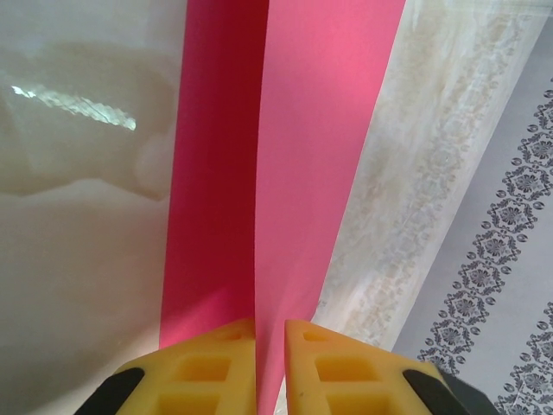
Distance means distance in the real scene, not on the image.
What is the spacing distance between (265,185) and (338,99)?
0.043 metres

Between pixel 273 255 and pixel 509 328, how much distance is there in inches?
25.35

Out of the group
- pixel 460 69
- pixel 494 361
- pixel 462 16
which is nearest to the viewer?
pixel 462 16

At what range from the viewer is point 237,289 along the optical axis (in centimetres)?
10.0

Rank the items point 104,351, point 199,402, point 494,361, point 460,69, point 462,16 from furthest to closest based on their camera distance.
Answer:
point 494,361, point 460,69, point 462,16, point 104,351, point 199,402

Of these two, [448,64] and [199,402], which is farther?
[448,64]

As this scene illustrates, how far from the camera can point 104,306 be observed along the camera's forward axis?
75mm

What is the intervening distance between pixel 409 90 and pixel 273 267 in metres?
0.124

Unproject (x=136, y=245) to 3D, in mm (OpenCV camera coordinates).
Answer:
(-30, 8, 76)

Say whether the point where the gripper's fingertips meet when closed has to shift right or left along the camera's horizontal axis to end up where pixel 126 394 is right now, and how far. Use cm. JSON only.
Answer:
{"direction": "left", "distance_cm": 2.5}

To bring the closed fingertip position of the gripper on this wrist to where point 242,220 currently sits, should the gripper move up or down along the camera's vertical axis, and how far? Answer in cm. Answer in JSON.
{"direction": "up", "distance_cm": 3.2}

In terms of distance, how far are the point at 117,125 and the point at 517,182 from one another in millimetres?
678

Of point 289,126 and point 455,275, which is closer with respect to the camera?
point 289,126

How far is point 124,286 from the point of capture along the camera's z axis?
0.255ft

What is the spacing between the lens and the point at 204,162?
79 mm

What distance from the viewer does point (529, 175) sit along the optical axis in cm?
56.4

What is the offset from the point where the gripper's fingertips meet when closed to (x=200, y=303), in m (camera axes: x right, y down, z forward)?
(-0.021, -0.008, 0.003)

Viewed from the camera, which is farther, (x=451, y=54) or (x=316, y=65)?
(x=451, y=54)

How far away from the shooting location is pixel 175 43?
2.54 inches

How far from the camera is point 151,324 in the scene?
9.0 centimetres

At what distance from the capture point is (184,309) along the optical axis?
94 mm

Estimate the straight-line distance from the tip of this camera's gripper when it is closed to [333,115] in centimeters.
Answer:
7.2

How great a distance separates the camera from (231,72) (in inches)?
2.93

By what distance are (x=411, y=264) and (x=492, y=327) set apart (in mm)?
331

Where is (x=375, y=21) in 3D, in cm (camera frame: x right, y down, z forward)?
(3.6, -6.4, 11.4)

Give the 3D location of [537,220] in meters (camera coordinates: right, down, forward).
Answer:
(0.441, 0.017, 0.557)

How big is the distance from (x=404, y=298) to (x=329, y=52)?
0.431 meters
